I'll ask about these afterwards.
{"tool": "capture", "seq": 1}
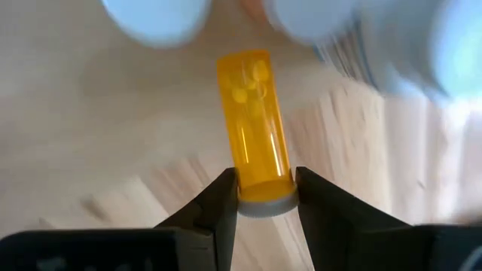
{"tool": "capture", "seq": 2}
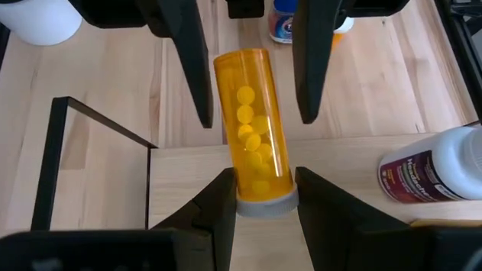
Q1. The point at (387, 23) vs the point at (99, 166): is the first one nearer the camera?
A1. No

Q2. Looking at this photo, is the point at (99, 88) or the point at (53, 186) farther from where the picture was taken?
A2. The point at (99, 88)

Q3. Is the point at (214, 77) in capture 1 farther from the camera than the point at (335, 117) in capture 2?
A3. No

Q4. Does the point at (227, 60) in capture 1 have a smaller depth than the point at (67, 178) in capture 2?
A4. Yes

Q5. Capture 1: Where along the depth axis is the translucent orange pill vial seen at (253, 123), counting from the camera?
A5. 9.6 centimetres

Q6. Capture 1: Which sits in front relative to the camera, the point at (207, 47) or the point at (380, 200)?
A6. The point at (207, 47)

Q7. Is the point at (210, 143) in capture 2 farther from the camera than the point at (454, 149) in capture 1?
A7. Yes

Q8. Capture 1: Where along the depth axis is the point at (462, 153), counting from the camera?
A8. 25.6 centimetres

